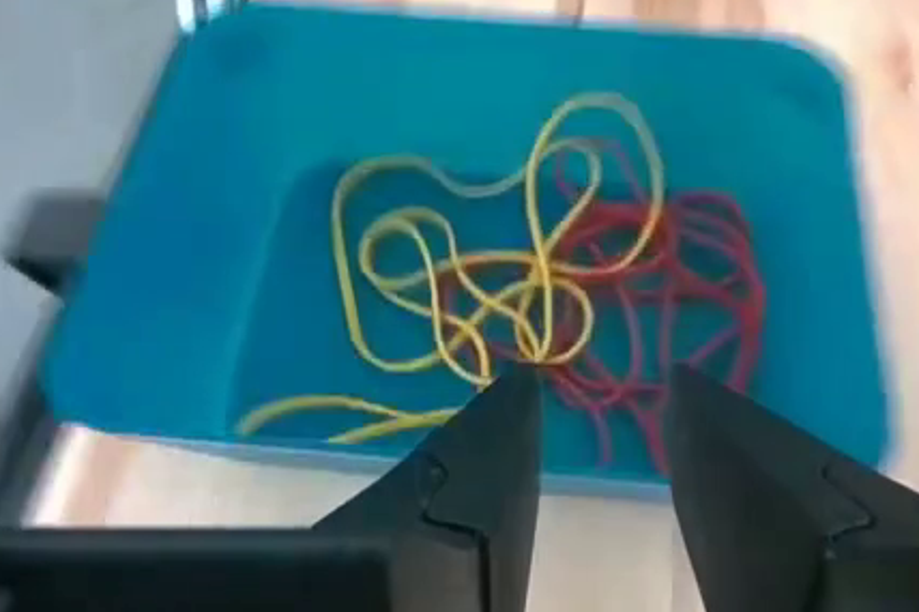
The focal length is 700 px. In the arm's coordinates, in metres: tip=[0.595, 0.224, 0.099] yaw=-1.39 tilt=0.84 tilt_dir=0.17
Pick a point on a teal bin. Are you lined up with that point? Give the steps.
Teal bin: at (129, 286)
Going straight down, the gripper lands at: (572, 497)
Offset right in the picture ≈ -0.108 m
Offset up in the picture ≈ 0.039 m
Picture right, in the arm's axes = (cos(yaw), sin(yaw)) = (cos(-1.39), sin(-1.39)) = (0.180, -0.984)
Picture up, in the arm's axes = (-sin(yaw), cos(yaw)) = (0.984, 0.180)
Move = offset right · picture right + offset up · picture up = -0.108 · (0.180, -0.984) + 0.039 · (0.984, 0.180) = (0.019, 0.113) m
Target = tip + move = (0.595, 0.224) + (0.019, 0.113) = (0.614, 0.337) m
Distance to move = √(0.019² + 0.113²) = 0.115 m
Lined up (within 0.02 m)? 0.115 ≥ 0.02, so no
